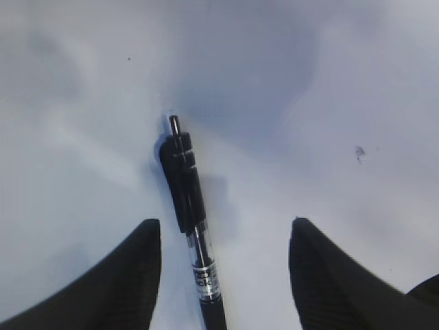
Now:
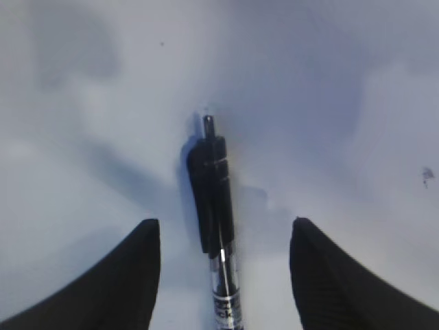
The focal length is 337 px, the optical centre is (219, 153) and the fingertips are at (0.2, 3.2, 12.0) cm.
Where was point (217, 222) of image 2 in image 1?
[189, 205]
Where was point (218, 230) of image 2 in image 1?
[190, 211]
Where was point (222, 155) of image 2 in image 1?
[188, 147]
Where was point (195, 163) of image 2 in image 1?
[166, 156]
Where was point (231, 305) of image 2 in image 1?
[208, 274]
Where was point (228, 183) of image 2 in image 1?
[195, 171]
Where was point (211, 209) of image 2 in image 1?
[183, 193]
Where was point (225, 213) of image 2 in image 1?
[195, 196]
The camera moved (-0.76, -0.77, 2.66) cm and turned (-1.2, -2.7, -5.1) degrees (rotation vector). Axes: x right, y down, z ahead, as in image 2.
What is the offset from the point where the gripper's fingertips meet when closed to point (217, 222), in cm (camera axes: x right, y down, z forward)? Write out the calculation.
In image 1: (189, 205)
Lens distortion: small
Without the rotation = (189, 205) rotated by (1.2, 2.7, 5.1) degrees = (201, 195)
Parallax in y = 195 - 222 = -27 px
Pixels from centre = 195 - 153 = 42 px
Depth = (focal length × move down - pixels from centre × move ahead) / parallax = (337 × (-0.77) - 42 × 2.66) / (-27) = (-259.49 - 111.72) / (-27) = -371.21 / (-27) = 13.7 cm
Right of the camera = (x - centre x) × depth / focal length = (217 - 219) × 13.7 / 337 = -0.1 cm
Down from the camera = (y - centre y) × depth / focal length = (222 - 153) × 13.7 / 337 = 2.8 cm
From the fingertips = (right, down, depth) - fingertips = (-0.1, 2.8, 13.7) - (0.2, 3.2, 12.0) = (-0.3, -0.4, 1.7) cm
Between the fingers? no
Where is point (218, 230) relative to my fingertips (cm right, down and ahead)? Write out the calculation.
In image 1: (190, 211)
Lens distortion: small
Without the rotation = (190, 211) rotated by (1.2, 2.7, 5.1) degrees = (201, 202)
Parallax in y = 202 - 230 = -28 px
Pixels from centre = 202 - 153 = 49 px
Depth = (focal length × move down - pixels from centre × move ahead) / parallax = (337 × (-0.77) - 49 × 2.66) / (-28) = (-259.49 - 130.34) / (-28) = -389.83 / (-28) = 13.9 cm
Right of the camera = (x - centre x) × depth / focal length = (218 - 219) × 13.9 / 337 = 0.0 cm
Down from the camera = (y - centre y) × depth / focal length = (230 - 153) × 13.9 / 337 = 3.2 cm
From the fingertips = (right, down, depth) - fingertips = (0.0, 3.2, 13.9) - (0.2, 3.2, 12.0) = (-0.2, 0.0, 1.9) cm
Between the fingers? no
